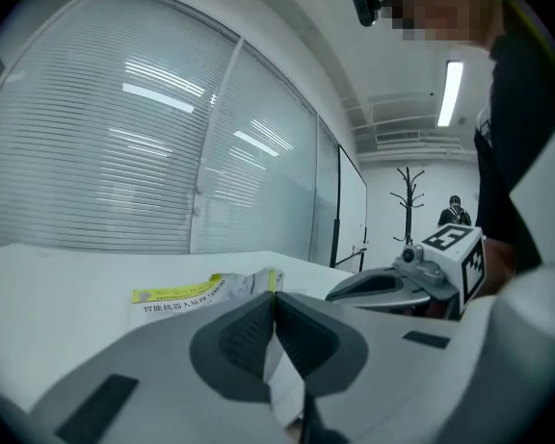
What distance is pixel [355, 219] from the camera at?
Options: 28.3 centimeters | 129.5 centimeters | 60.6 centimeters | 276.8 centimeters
129.5 centimeters
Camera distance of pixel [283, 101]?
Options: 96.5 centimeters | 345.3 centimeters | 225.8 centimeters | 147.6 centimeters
96.5 centimeters
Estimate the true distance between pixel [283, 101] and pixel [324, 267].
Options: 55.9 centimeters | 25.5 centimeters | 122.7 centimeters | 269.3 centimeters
122.7 centimeters
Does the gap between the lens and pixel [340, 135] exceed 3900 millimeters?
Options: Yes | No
No
